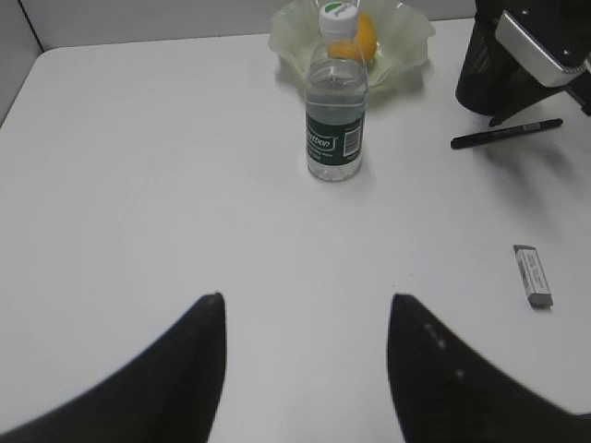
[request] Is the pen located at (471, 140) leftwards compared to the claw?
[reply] No
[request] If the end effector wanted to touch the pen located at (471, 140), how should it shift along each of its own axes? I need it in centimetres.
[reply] Right: 19.1 centimetres, then down: 3.9 centimetres, then forward: 40.4 centimetres
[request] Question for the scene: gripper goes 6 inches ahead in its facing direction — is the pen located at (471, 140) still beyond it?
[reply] Yes
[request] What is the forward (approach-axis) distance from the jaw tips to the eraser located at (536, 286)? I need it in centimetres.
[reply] 23.5 centimetres
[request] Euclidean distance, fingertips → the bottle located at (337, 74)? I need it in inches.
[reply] 12.5 inches
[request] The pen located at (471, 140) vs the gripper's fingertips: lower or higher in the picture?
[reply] Higher
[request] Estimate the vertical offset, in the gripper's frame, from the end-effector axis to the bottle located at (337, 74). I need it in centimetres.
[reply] Up: 4.1 centimetres
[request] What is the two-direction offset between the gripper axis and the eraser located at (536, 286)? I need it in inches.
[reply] Right: 7.8 inches, then down: 4.9 inches
